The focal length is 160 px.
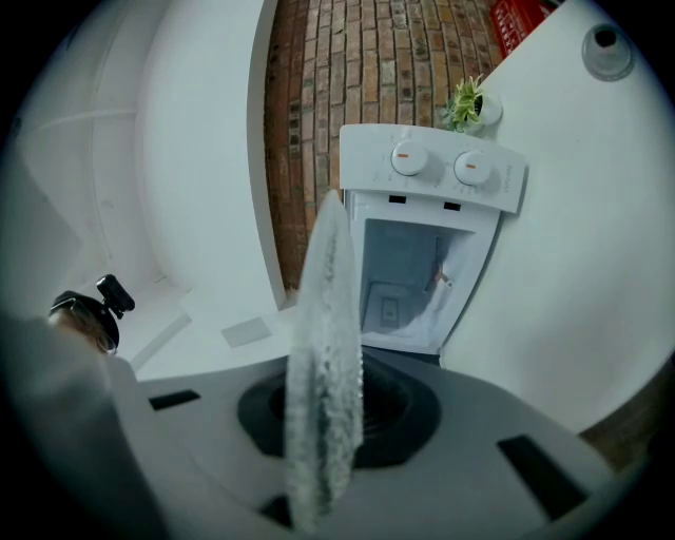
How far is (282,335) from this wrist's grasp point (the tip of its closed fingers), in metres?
0.806

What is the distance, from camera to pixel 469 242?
0.710 ft

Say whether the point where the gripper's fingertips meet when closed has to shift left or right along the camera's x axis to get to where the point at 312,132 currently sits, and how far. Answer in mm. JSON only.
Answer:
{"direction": "left", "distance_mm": 99}

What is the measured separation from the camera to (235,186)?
488 mm

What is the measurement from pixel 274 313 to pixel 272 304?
62mm

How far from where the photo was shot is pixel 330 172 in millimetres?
540

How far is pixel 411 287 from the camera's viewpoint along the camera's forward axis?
545 mm

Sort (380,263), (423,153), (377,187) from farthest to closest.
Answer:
(380,263) > (377,187) > (423,153)

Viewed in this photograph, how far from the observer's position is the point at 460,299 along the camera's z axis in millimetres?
256

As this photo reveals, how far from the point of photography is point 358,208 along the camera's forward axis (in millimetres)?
229

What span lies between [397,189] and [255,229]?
55.8 cm

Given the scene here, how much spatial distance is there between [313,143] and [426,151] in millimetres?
540

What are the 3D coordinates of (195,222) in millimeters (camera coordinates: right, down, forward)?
(-728, -237, 615)

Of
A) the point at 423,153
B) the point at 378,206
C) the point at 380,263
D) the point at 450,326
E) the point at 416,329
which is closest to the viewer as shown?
the point at 423,153

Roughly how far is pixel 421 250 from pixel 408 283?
0.434 ft

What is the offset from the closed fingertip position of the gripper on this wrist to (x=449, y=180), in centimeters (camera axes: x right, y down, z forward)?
(13.4, -15.7, 4.5)

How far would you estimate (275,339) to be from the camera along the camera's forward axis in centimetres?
78.2

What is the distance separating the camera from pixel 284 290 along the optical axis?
0.811 metres

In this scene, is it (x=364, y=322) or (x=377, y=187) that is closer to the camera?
(x=377, y=187)

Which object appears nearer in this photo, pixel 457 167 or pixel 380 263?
pixel 457 167

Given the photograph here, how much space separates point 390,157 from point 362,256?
154 mm

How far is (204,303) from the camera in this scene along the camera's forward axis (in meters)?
0.834

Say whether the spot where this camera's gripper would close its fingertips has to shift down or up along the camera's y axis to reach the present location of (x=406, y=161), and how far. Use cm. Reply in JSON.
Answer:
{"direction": "up", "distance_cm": 16.7}

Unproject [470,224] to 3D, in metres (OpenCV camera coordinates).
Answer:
(0.191, -0.067, 0.192)

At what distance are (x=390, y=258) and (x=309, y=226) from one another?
1.201 ft

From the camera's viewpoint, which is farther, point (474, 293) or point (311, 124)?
point (311, 124)

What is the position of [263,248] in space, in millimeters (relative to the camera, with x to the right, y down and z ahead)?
(-323, -87, 617)
